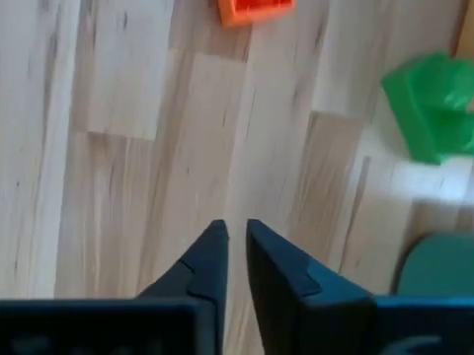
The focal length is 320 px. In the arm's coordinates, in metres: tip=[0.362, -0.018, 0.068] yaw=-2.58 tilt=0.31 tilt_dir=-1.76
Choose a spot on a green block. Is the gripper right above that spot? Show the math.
Green block: at (433, 88)
Going straight down, the gripper lands at: (198, 193)
Offset right in the image: about 0.132 m
Offset up in the image: about 0.061 m
Image right, in the arm's axes = (cos(yaw), sin(yaw)) = (cos(-2.58), sin(-2.58)) = (-0.846, -0.533)
Image up, in the arm's axes = (-sin(yaw), cos(yaw)) = (0.533, -0.846)
Move = offset right * image right + offset up * image up = 0.132 * (-0.846, -0.533) + 0.061 * (0.533, -0.846) = (-0.079, -0.122) m
New position = tip + move = (0.362, -0.018) + (-0.079, -0.122) = (0.283, -0.140) m
Distance to move = sqrt((-0.079)^2 + (-0.122)^2) = 0.145 m
Lined up (within 0.02 m)? 0.145 >= 0.02, so no
